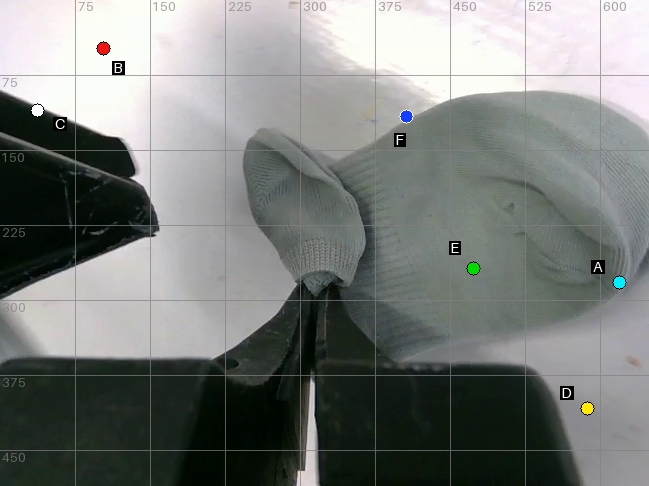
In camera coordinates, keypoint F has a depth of 144 millimeters.
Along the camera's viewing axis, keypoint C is 127 millimeters out.
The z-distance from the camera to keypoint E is 132 millimeters.
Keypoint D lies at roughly 125 millimeters from the camera.
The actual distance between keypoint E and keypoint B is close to 231 millimeters.
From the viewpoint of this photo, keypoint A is 109 millimeters away.
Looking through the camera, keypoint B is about 224 millimeters away.
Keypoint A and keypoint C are 184 millimeters apart.
